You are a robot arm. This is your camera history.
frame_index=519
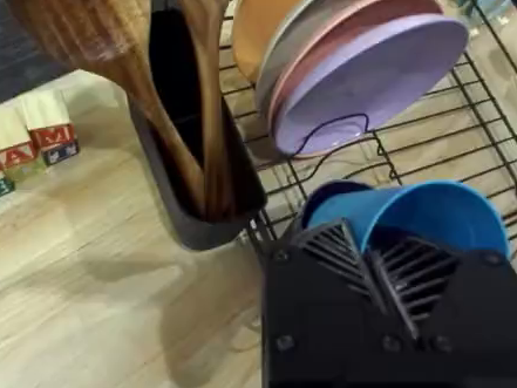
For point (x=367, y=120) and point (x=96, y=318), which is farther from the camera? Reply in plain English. Point (x=367, y=120), I'd say.
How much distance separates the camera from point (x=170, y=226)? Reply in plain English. Approximately 371 mm.
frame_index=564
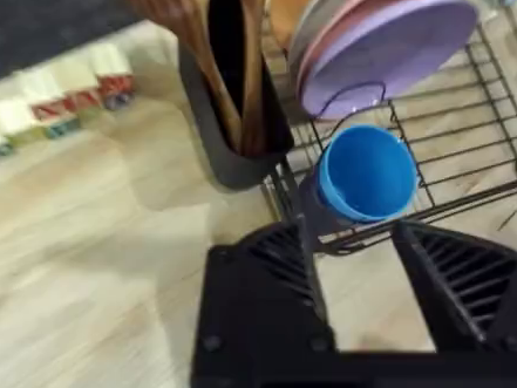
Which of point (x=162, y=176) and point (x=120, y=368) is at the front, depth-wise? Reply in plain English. Point (x=120, y=368) is nearer the lens.
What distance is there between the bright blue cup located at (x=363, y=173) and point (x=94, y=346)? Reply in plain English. It comes to 281 mm.
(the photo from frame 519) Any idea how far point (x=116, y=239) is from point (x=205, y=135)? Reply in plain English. About 134 mm.
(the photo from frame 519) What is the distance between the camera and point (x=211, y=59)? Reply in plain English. 262 mm or so.
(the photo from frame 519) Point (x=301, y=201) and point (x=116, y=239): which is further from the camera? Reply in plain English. Point (x=301, y=201) is the farther one.
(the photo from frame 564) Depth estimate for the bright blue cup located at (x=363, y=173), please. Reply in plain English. 391 mm or so.
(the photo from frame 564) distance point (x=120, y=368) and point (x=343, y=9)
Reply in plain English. That's roughly 358 mm.
